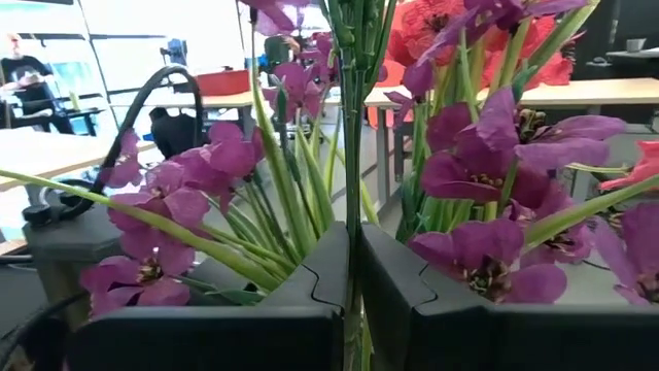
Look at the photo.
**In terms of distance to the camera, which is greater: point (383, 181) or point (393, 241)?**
point (383, 181)

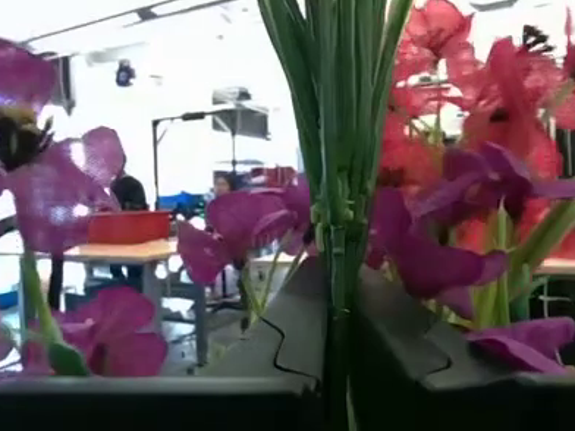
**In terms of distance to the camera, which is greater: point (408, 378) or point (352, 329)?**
point (352, 329)

